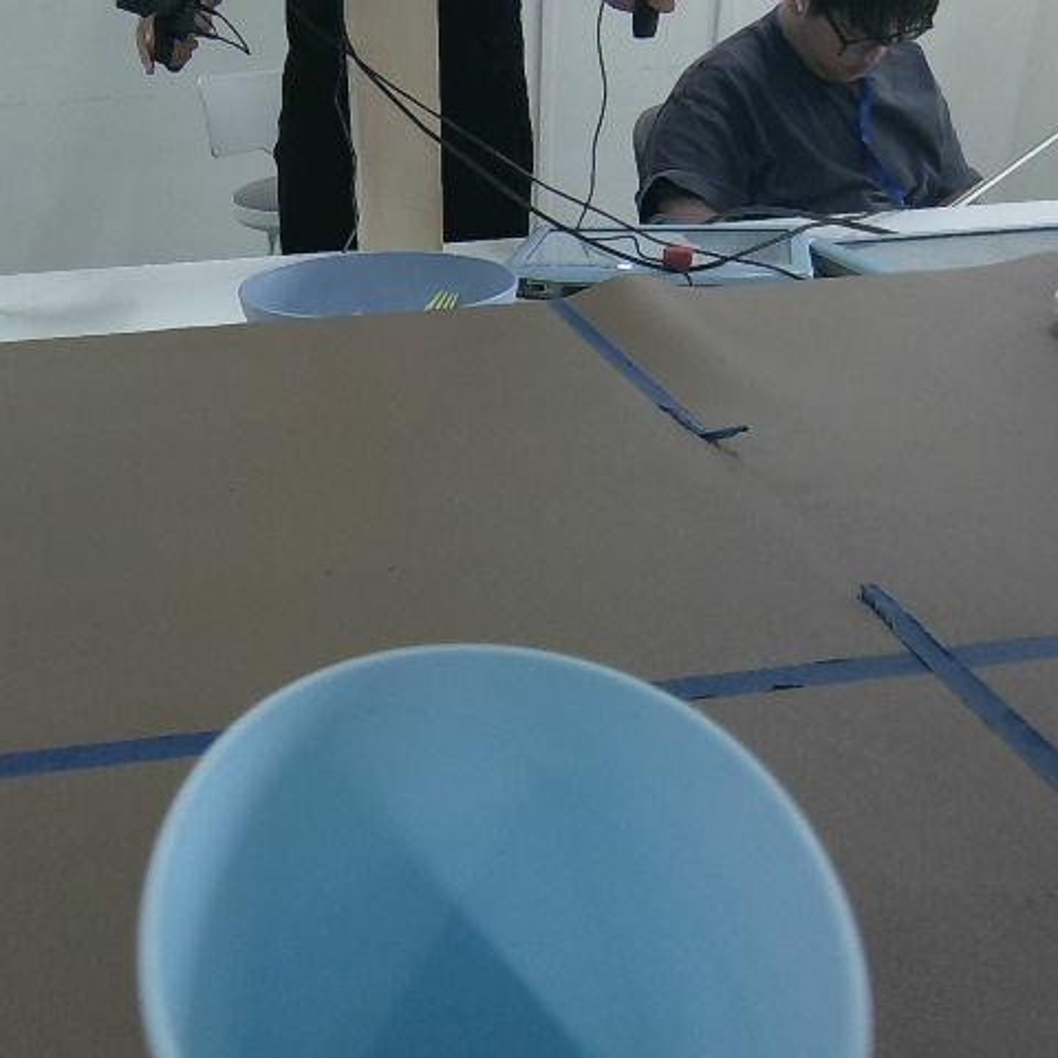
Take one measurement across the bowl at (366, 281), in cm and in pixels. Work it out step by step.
Actual size ≈ 19.7 cm
Opposite edges: (238, 291), (509, 273)
Size in the image = sqrt((509 - 238)^2 + (291 - 273)^2) = 272 px
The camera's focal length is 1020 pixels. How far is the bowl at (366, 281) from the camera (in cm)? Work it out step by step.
Distance from the camera = focal length * actual size / size in the image = 1020 * 19.7 / 272 = 73.9 cm
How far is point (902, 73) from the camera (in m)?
1.529
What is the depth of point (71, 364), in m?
0.566
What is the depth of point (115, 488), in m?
0.417
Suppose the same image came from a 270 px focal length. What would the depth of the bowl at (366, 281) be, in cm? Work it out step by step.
Distance from the camera = focal length * actual size / size in the image = 270 * 19.7 / 272 = 19.6 cm
